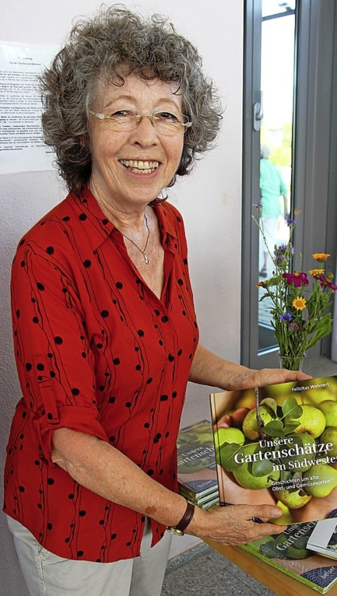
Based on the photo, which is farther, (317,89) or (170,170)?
(317,89)

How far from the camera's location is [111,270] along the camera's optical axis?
3.31ft

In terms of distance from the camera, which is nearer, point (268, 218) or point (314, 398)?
point (314, 398)

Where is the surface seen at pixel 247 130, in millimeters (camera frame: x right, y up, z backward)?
(277, 593, -2035)

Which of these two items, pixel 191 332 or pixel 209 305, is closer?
pixel 191 332

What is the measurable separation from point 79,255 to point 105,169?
16 centimetres

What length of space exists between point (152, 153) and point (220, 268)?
1.04 metres

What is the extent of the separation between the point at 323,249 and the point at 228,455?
5.67ft

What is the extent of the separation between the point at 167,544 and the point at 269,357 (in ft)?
3.95

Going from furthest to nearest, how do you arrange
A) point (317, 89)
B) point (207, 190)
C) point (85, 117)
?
point (317, 89) > point (207, 190) > point (85, 117)

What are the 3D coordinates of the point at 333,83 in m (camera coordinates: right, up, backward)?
(0.70, 0.91, -2.45)

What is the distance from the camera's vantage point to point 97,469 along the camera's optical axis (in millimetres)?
921

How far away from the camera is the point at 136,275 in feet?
3.40

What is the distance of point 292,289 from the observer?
1.71 m

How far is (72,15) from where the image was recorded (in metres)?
1.47

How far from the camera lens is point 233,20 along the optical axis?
1858 mm

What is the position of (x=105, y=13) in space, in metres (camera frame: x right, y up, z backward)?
(-0.12, 0.53, -1.07)

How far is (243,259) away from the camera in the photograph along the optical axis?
6.98 ft

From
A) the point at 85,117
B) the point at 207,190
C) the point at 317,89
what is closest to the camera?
the point at 85,117

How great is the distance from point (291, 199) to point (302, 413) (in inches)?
60.1

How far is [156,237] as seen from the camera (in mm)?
1195

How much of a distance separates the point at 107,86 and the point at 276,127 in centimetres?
149

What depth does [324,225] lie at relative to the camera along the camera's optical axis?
2.61 metres
